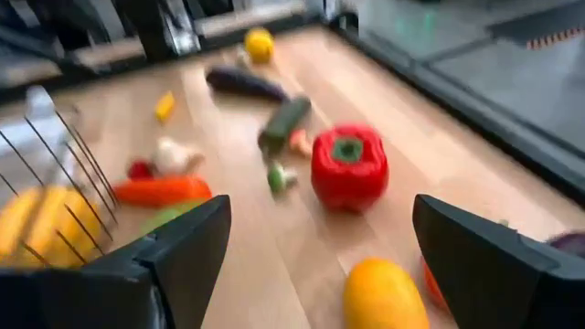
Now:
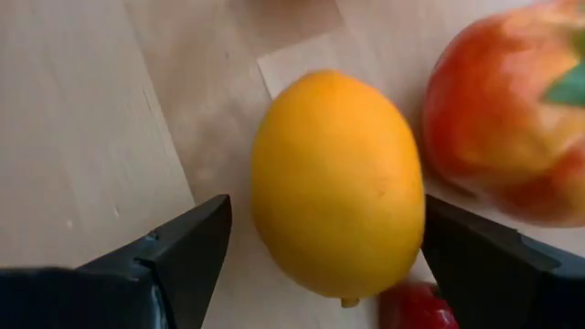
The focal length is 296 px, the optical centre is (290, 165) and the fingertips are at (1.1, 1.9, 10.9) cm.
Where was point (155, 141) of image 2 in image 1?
[291, 300]
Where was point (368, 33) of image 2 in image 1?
[389, 238]
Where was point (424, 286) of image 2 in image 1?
out of view
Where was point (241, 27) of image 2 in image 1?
[327, 243]
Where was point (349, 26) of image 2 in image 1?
[379, 235]
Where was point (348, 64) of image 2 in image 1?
[382, 254]
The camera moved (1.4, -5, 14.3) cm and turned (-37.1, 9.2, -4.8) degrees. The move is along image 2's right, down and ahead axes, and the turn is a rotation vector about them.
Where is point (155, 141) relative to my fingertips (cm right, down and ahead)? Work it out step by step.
Match in image 1: (291, 300)
Lens distortion: small
Without the rotation = (291, 300) rotated by (37.1, -9.2, 4.8) degrees = (240, 97)
Shift in x = 240 − 155 = 85 px
Pixels from centre = 240 − 290 = -50 px
Depth = (focal length × move right − pixels from centre × move ahead) / shift = (296 × 1.4 − (-50) × 14.3) / 85 = (414.4 − (-715)) / 85 = 1129.4 / 85 = 13.3 cm
Right of the camera = (x − centre x) × depth / focal length = (155 − 290) × 13.3 / 296 = -6.1 cm
Down from the camera = (y − centre y) × depth / focal length = (141 − 165) × 13.3 / 296 = -1.1 cm
Offset = (right, down, depth) − fingertips = (-6.1, -1.1, 13.3) − (1.1, 1.9, 10.9) = (-7.2, -3.0, 2.4) cm
Between the fingers? no
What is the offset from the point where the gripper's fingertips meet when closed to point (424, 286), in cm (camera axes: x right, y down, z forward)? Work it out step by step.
Match in image 1: out of view, so can't triangulate
Depth ≈ 11.5 cm
Right of the camera = (x − centre x) × depth / focal length = (424 − 290) × 11.5 / 296 = 5.2 cm
Down from the camera = (y − centre y) × depth / focal length = (286 − 165) × 11.5 / 296 = 4.7 cm
Offset = (right, down, depth) − fingertips = (5.2, 4.7, 11.5) − (1.1, 1.9, 10.9) = (4.1, 2.8, 0.6) cm
Between the fingers? no
